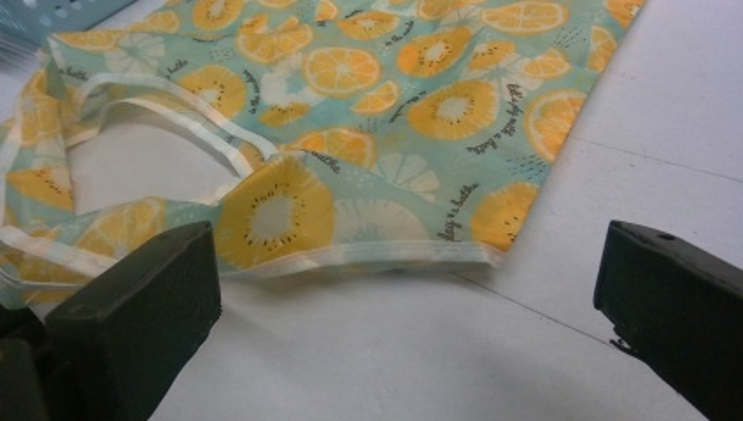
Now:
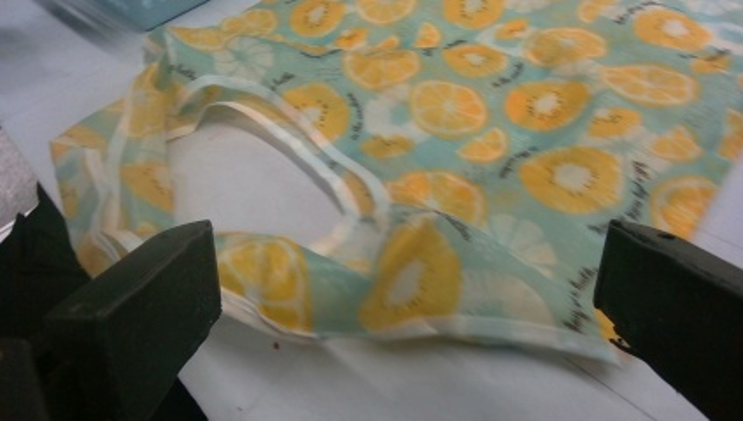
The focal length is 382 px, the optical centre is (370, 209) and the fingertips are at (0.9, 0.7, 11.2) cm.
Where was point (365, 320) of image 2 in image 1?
[232, 256]
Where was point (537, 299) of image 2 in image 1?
[410, 216]
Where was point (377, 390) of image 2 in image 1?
[273, 335]
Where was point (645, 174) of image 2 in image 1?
[519, 94]
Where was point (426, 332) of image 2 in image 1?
[307, 266]
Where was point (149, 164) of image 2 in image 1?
[44, 168]
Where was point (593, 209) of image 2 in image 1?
[471, 132]
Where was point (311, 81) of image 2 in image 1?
[205, 64]
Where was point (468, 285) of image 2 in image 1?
[342, 214]
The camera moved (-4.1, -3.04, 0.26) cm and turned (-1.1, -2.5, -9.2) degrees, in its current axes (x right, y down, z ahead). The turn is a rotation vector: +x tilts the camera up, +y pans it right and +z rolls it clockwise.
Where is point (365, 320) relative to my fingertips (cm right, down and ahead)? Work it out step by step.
In image 1: (232, 256)
Lens distortion: small
With the camera's turn undone = (232, 256) rotated by (1.1, 2.5, 9.2) degrees = (246, 227)
Parallax in x = 246 - 365 = -119 px
Pixels from centre = 246 - 370 = -124 px
Depth = (focal length * move right - pixels from centre * move ahead) / parallax = (382 * (-4.1) - (-124) * 0.26) / (-119) = (-1566.2 - (-32.24)) / (-119) = -1533.96 / (-119) = 12.9 cm
Right of the camera = (x - centre x) * depth / focal length = (365 - 370) * 12.9 / 382 = -0.2 cm
Down from the camera = (y - centre y) * depth / focal length = (320 - 209) * 12.9 / 382 = 3.7 cm
From the fingertips = (right, down, depth) - fingertips = (-0.2, 3.7, 12.9) - (0.9, 0.7, 11.2) = (-1.1, 3.0, 1.7) cm
Between the fingers? no
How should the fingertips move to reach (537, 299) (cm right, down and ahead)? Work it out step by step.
In image 1: (410, 216)
Lens distortion: small
With the camera's turn undone = (410, 216) rotated by (1.1, 2.5, 9.2) degrees = (426, 216)
Parallax in x = 426 - 537 = -111 px
Pixels from centre = 426 - 370 = 56 px
Depth = (focal length * move right - pixels from centre * move ahead) / parallax = (382 * (-4.1) - 56 * 0.26) / (-111) = (-1566.2 - 14.56) / (-111) = -1580.76 / (-111) = 14.2 cm
Right of the camera = (x - centre x) * depth / focal length = (537 - 370) * 14.2 / 382 = 6.2 cm
Down from the camera = (y - centre y) * depth / focal length = (299 - 209) * 14.2 / 382 = 3.3 cm
From the fingertips = (right, down, depth) - fingertips = (6.2, 3.3, 14.2) - (0.9, 0.7, 11.2) = (5.3, 2.6, 3.0) cm
Between the fingers? no
